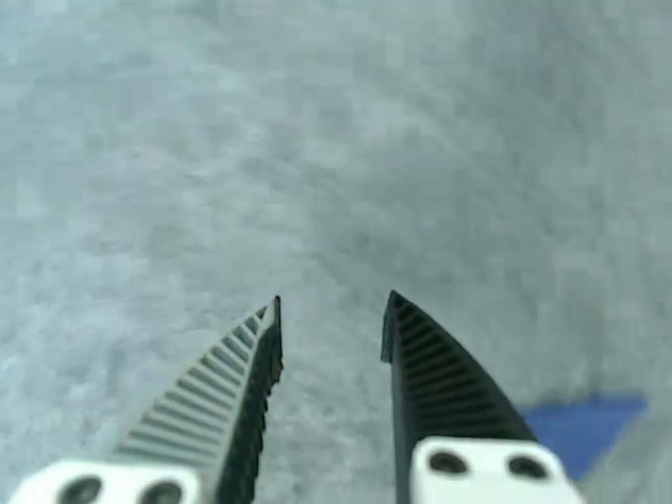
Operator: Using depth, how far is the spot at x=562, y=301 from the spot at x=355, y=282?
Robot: 3.0 inches.
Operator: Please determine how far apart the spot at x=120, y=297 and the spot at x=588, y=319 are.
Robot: 6.5 inches.
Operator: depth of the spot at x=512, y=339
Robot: 6.8 inches.
